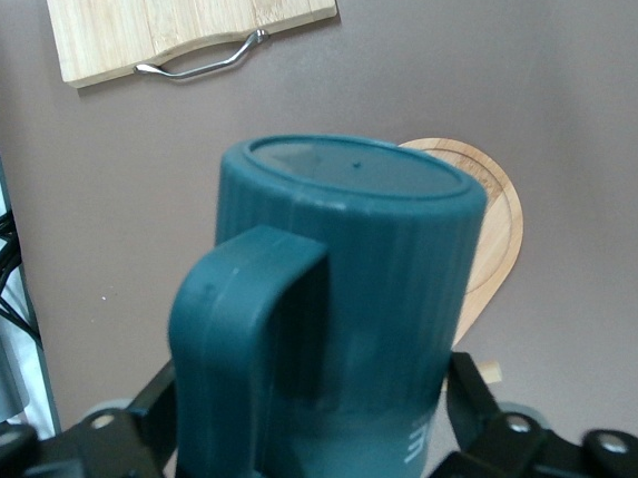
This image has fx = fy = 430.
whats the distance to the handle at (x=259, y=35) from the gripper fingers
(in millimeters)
roughly 292 millimetres
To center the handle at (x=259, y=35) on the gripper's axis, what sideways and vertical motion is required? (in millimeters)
The gripper should go 63 millimetres left and 194 millimetres up.
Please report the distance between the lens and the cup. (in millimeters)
About 102 millimetres.
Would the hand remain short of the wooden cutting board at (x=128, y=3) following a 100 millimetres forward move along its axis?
Yep
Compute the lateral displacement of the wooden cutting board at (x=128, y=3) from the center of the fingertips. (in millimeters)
Something like 175 millimetres left.
